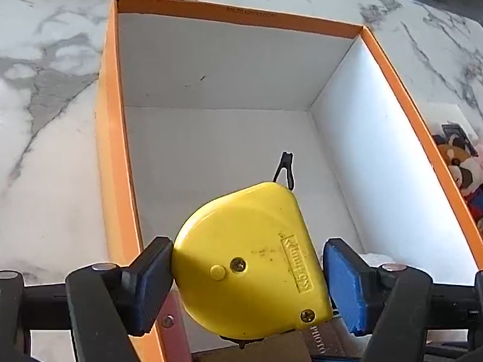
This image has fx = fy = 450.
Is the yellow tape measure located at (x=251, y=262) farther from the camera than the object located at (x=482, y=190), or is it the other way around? The object located at (x=482, y=190).
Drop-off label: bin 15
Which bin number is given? Bin 15
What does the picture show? A robot-style gripper is holding a yellow tape measure over an open white box with orange edges.
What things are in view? Gripper, yellow tape measure, open box, brown cardboard item, marble-patterned surface
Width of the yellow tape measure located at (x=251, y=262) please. Roughly 4.4 centimetres.
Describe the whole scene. A gripper holds a yellow, rounded object with a screw in its side above an open box with white insides and orange edges. The box sits on a white marble-patterned surface with grey veins. A few other items lie at the bottom of the box, and some colorful things are visible at the right edge.
